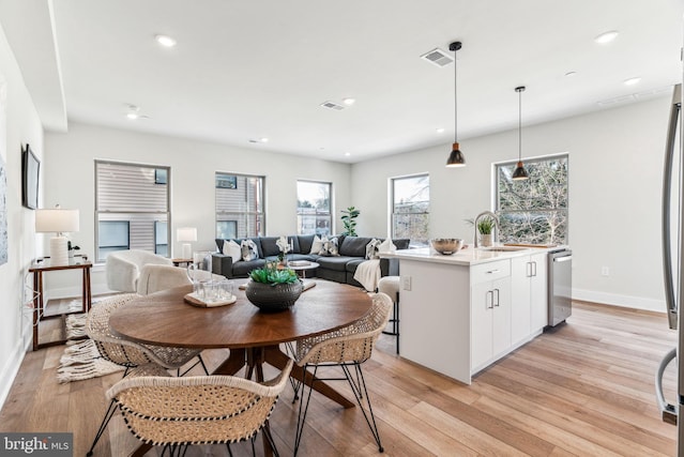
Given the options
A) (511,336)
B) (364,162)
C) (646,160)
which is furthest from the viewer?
(364,162)

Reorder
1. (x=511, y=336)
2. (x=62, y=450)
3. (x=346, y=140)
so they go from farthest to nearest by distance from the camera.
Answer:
(x=346, y=140) → (x=511, y=336) → (x=62, y=450)

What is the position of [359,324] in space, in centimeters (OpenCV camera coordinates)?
(10, 59, 205)

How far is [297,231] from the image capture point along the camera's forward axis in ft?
24.1

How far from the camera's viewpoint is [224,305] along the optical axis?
1.76 metres

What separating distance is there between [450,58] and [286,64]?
1.48 metres

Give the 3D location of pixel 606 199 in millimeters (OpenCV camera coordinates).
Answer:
(3522, -384, 4503)

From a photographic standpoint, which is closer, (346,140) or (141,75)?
(141,75)

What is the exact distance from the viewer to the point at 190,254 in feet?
18.1

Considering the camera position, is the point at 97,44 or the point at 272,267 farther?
the point at 97,44

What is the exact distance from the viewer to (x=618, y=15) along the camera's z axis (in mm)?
2418

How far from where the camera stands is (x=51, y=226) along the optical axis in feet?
11.0

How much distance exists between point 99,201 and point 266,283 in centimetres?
504

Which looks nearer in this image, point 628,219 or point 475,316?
point 475,316

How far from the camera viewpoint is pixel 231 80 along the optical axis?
345 cm

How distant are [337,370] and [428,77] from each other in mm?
2886

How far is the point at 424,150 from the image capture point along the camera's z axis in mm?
6687

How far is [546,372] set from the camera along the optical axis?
8.36 feet

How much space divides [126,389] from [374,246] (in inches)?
191

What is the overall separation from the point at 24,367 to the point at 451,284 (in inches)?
132

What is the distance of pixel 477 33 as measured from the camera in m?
2.62

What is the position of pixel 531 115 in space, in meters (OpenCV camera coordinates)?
(2.60, -1.56, 4.64)

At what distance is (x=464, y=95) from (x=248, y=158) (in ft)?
13.9
